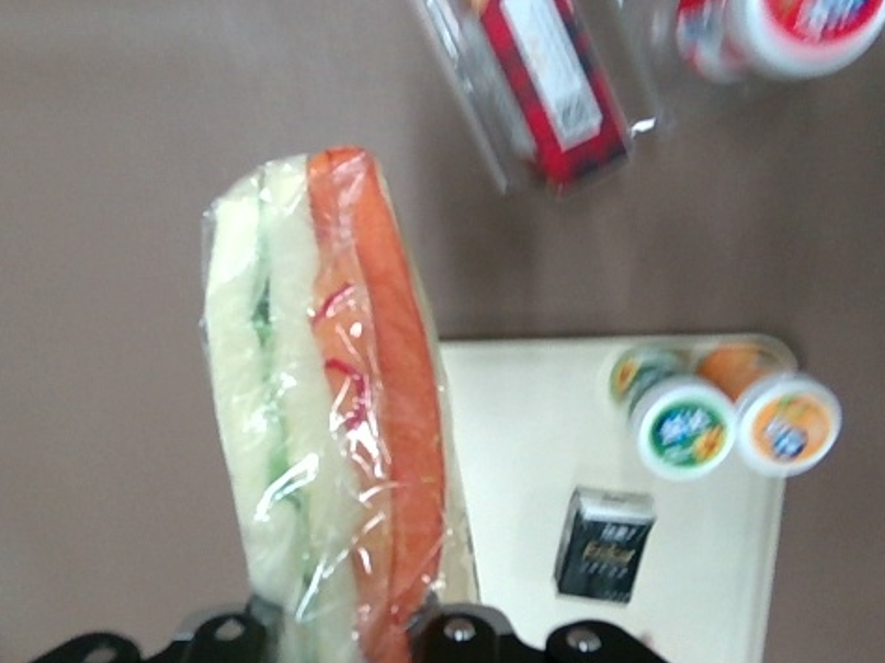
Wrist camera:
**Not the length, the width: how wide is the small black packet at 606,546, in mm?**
56

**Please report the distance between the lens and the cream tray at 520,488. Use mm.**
508

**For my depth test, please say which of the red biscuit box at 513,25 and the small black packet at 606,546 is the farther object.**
small black packet

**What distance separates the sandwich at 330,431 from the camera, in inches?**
5.5

